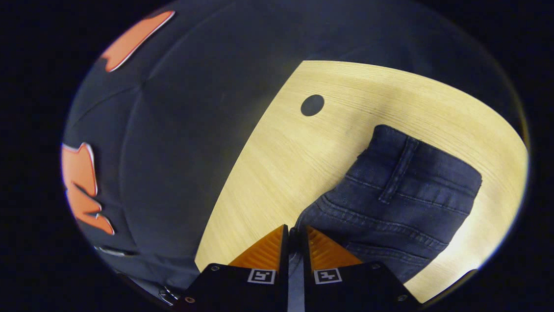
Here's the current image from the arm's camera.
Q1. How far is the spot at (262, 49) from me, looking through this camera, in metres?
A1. Somewhere near 0.285 metres.

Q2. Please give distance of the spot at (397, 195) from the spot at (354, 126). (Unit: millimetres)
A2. I get 146 millimetres.

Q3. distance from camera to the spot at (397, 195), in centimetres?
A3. Somewhere near 12.6 centimetres.

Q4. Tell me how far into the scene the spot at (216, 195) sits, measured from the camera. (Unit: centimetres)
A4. 46.0 centimetres.

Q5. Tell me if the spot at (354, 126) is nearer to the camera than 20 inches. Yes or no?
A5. Yes

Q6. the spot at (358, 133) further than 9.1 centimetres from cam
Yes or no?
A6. Yes

